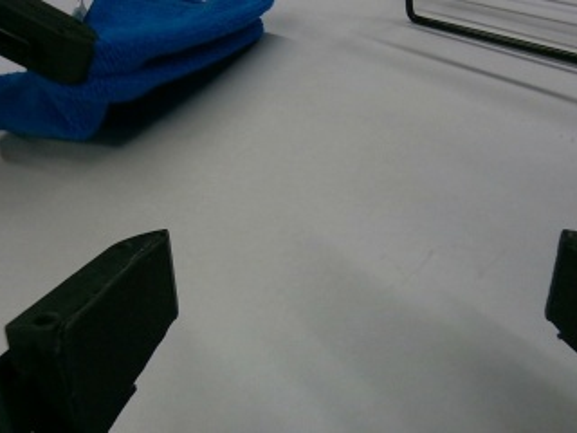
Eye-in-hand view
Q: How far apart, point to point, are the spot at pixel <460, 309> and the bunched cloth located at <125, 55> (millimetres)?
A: I'd say 184 mm.
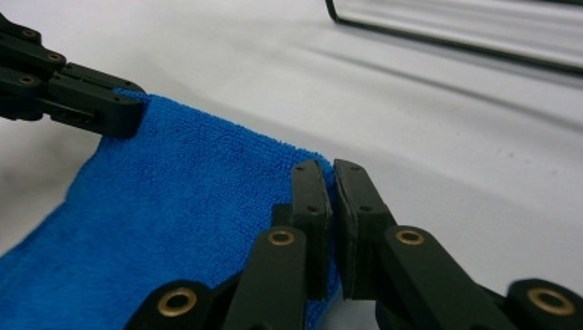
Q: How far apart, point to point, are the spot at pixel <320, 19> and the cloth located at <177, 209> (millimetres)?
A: I'd say 147 mm.
